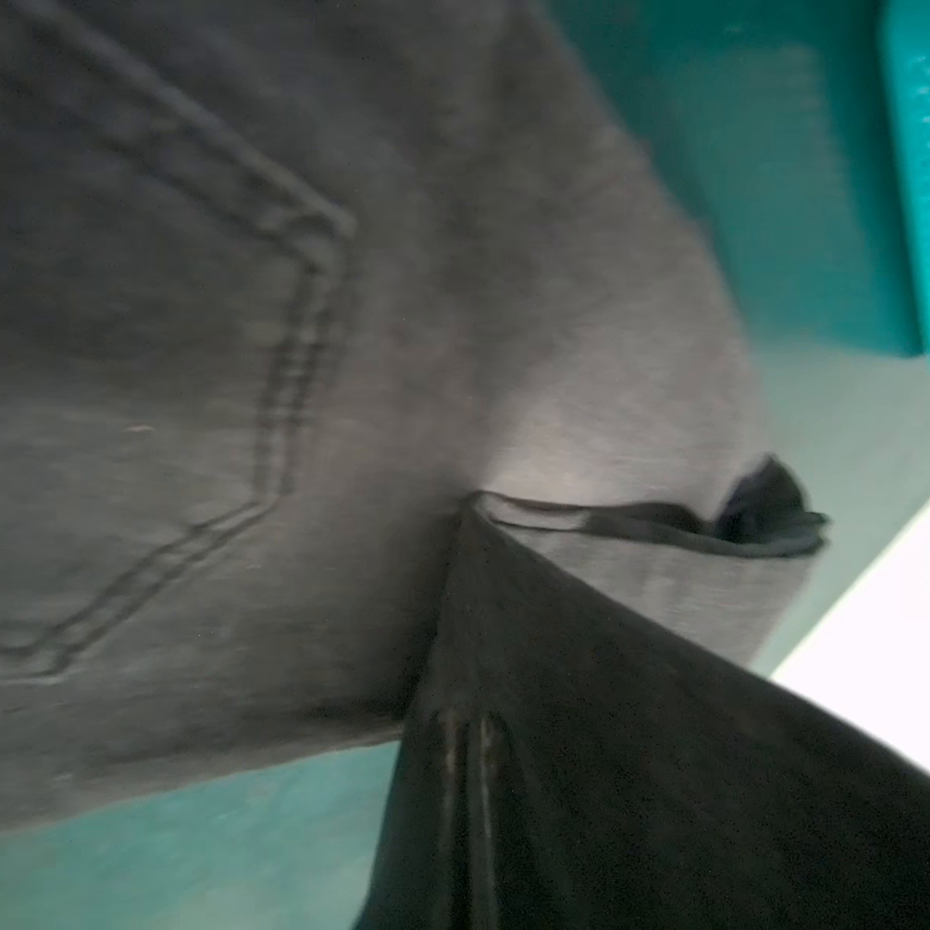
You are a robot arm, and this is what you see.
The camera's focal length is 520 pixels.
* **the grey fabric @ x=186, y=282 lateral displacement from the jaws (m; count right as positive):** -0.052
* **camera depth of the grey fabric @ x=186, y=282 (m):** 0.093
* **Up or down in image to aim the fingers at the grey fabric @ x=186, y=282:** up
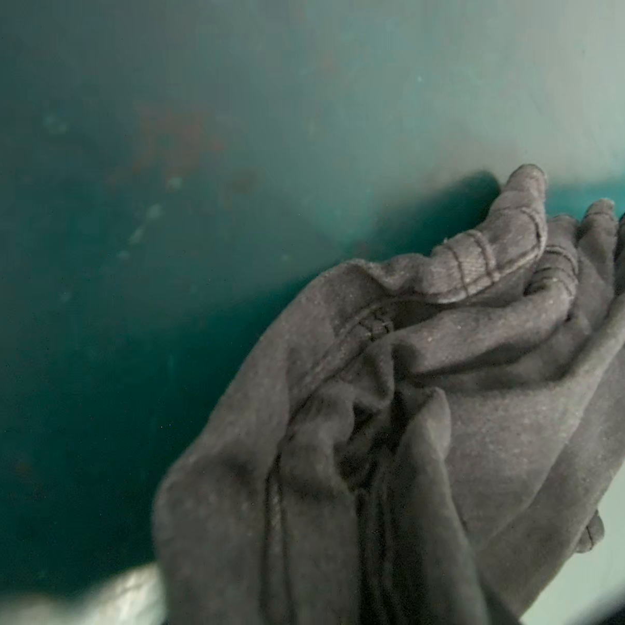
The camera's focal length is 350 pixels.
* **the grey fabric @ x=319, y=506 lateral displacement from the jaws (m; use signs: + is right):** -0.006
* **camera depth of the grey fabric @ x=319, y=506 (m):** 0.074
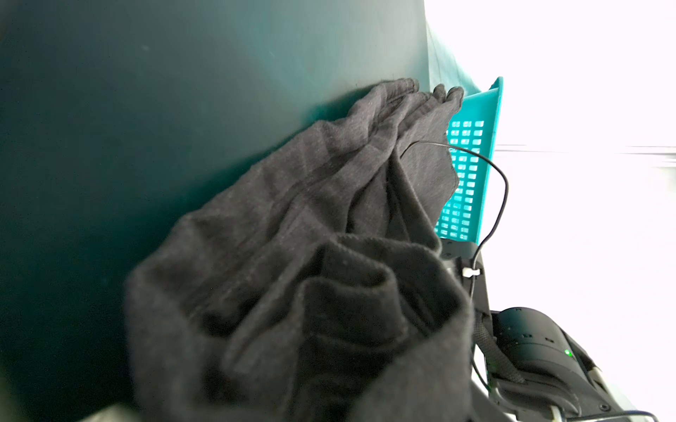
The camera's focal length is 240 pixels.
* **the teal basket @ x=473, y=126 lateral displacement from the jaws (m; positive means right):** 0.183
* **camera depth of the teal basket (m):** 0.317
